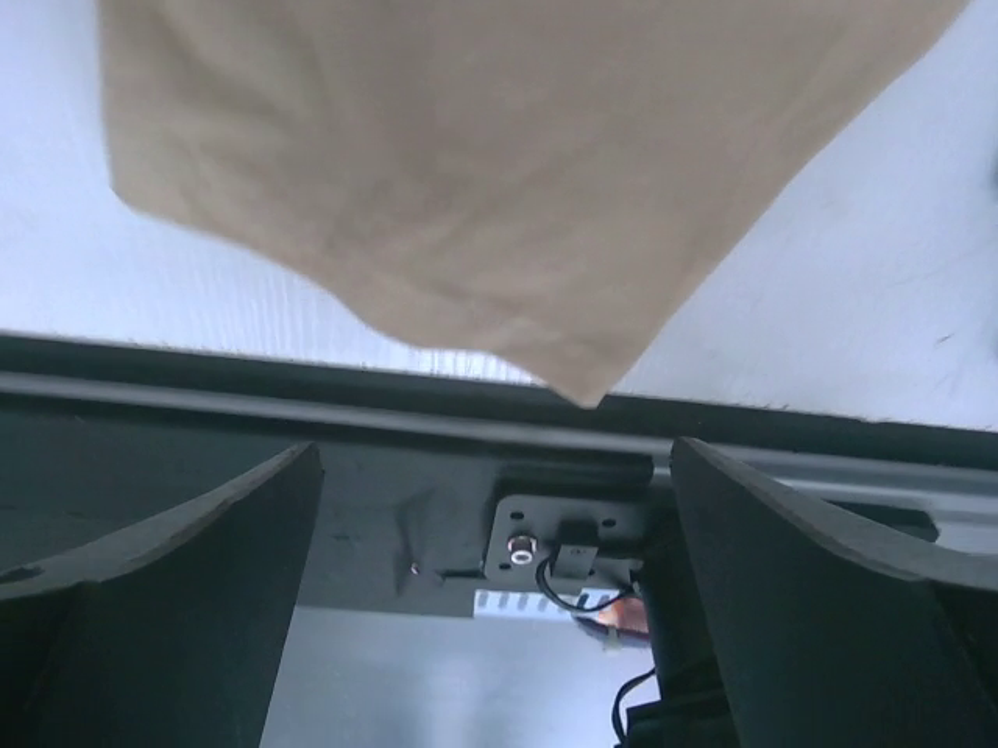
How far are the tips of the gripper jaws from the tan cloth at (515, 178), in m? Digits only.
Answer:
0.085
